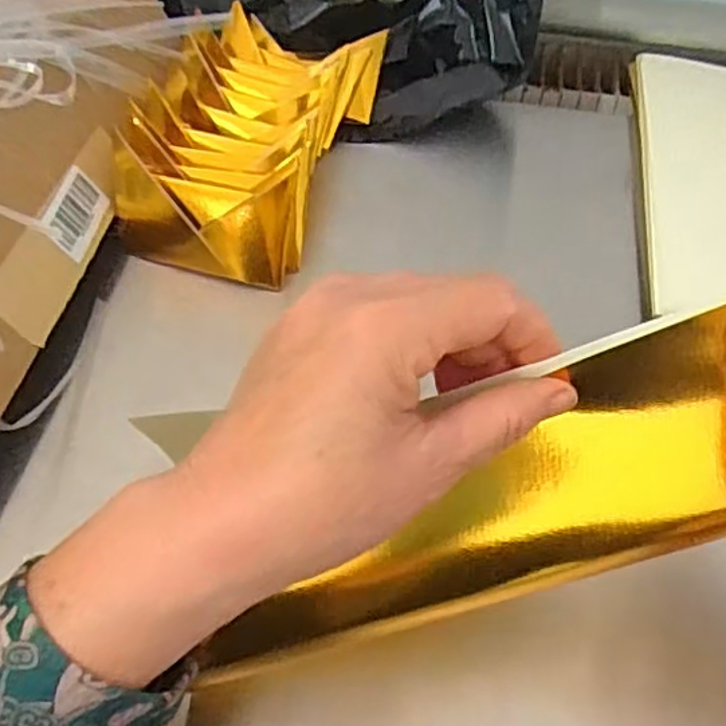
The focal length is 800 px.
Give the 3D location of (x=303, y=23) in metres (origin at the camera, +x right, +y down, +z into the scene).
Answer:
(-0.040, -0.231, 0.541)

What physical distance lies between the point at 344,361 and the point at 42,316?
0.232 metres

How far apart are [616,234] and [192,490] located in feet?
1.165

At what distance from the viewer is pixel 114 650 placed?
0.225 meters

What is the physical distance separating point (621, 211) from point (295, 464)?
1.188ft

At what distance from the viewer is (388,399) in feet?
0.740

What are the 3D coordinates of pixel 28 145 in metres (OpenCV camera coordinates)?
(-0.172, -0.112, 0.409)

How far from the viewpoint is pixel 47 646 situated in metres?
0.223

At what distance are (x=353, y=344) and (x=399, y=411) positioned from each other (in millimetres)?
24

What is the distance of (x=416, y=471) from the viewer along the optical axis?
0.785ft

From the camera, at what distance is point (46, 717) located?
0.732 feet

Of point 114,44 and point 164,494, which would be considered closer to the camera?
point 164,494

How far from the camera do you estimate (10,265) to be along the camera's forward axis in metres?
0.386

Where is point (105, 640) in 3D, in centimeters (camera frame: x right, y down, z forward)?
(-7.2, 7.8, 22.4)

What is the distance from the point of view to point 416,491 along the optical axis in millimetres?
240

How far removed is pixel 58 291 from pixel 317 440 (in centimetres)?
24.2

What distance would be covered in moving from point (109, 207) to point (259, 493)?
0.281 metres

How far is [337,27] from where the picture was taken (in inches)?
21.24

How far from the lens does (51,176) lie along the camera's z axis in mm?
420

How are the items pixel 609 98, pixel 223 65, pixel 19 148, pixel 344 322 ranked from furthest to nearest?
pixel 609 98 > pixel 223 65 > pixel 19 148 > pixel 344 322

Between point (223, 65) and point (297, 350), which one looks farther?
point (223, 65)

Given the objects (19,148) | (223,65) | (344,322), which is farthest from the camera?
(223,65)

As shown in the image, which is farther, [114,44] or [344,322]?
[114,44]
